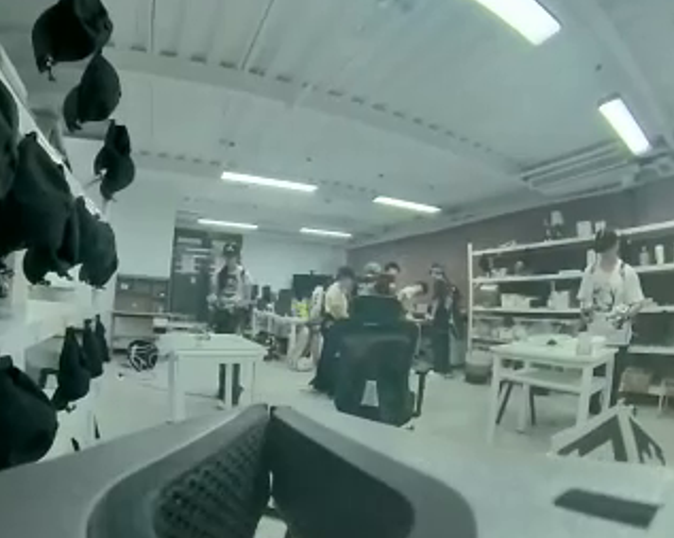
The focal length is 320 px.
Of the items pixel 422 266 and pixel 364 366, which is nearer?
pixel 364 366

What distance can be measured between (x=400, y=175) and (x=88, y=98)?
13.820ft

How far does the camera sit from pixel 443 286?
477.9 cm

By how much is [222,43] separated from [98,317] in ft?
6.580

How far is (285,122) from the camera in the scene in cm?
300.8

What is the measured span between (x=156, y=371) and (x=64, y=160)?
10.989ft

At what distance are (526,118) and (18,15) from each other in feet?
12.527

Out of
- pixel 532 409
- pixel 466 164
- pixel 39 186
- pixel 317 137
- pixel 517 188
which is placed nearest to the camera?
pixel 39 186

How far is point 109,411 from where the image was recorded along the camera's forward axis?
2.148m

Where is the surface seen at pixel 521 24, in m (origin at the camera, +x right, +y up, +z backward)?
(1.032, 1.228, -1.369)

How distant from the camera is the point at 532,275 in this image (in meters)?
4.189

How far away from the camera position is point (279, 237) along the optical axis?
4.712 meters

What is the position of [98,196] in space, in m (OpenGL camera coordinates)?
(-1.113, 0.342, -1.224)

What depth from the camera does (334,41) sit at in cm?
197.4

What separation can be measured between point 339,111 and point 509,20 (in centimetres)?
157.8

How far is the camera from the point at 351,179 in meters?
4.436

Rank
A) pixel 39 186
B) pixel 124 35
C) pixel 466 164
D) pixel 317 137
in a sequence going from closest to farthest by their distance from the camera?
pixel 39 186 → pixel 124 35 → pixel 317 137 → pixel 466 164

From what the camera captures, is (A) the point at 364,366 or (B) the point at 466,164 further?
(B) the point at 466,164

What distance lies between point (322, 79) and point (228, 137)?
1372mm

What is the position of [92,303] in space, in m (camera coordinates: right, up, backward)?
(-1.028, -0.163, -1.113)

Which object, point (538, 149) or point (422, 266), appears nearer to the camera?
point (538, 149)

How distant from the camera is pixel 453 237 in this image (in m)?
4.978

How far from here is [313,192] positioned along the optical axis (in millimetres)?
4422
